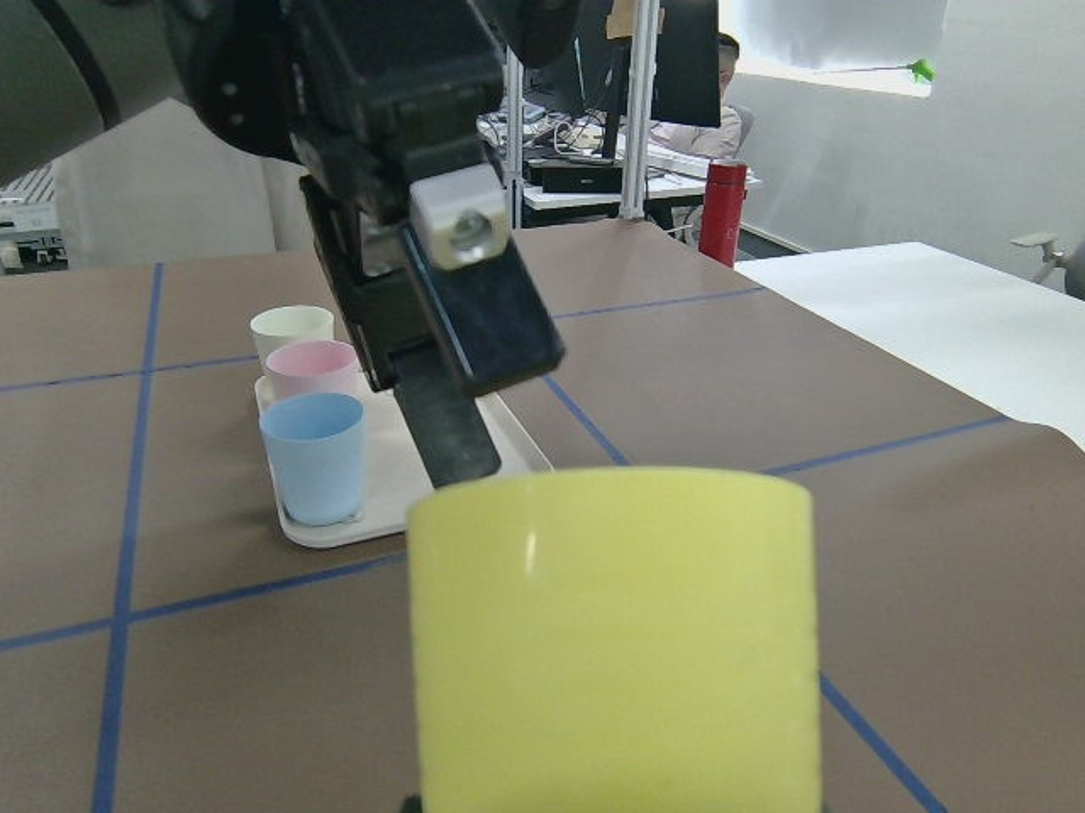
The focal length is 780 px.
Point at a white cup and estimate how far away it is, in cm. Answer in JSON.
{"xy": [277, 329], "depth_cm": 75.7}
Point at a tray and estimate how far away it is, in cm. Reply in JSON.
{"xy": [397, 481], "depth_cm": 65.8}
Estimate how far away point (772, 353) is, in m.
0.911
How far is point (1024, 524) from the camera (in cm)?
62.2
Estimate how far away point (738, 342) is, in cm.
93.5
